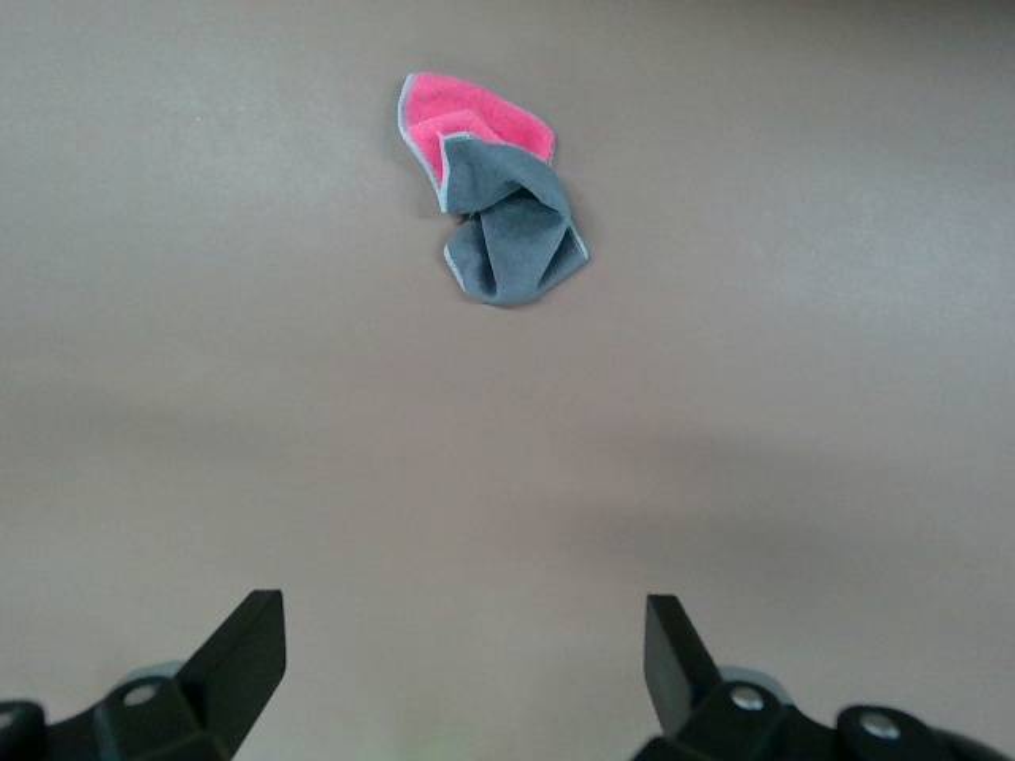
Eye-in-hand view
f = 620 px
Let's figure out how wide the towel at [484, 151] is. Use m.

Something like 0.097 m.

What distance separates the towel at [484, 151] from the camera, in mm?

I'd estimate 465 mm.

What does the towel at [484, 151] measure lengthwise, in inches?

I make the towel at [484, 151] about 7.6 in.

